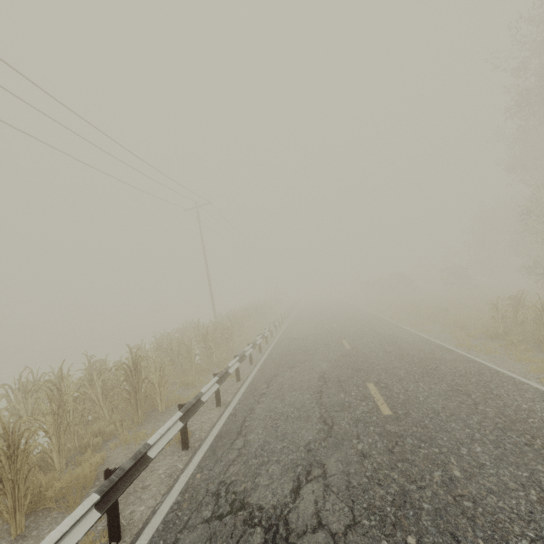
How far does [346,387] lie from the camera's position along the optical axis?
7172 mm

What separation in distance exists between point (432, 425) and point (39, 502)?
22.3 feet

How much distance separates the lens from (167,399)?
8.60 m

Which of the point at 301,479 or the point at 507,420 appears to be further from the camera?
the point at 507,420

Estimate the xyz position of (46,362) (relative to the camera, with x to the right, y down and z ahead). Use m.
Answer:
(-18.40, 7.38, 22.17)

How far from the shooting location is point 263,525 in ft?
10.8

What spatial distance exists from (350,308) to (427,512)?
26420 mm

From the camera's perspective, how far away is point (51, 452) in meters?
5.54

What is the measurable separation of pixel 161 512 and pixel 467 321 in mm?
15435

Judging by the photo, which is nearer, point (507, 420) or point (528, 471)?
point (528, 471)

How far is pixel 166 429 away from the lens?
451cm

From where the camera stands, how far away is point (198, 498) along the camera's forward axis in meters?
3.92

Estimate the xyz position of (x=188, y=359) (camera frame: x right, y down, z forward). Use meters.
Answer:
(-3.35, 3.52, 10.88)

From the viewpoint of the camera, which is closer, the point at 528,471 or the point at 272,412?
the point at 528,471

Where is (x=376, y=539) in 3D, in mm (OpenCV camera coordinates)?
(1110, 2849, 2898)

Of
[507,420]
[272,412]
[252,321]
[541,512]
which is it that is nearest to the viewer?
[541,512]

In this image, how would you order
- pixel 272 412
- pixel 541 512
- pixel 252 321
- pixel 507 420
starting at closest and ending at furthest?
1. pixel 541 512
2. pixel 507 420
3. pixel 272 412
4. pixel 252 321

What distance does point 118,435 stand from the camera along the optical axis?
20.9 ft

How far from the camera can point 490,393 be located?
602cm

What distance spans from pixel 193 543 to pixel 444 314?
18406mm

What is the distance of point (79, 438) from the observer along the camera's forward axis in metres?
6.07
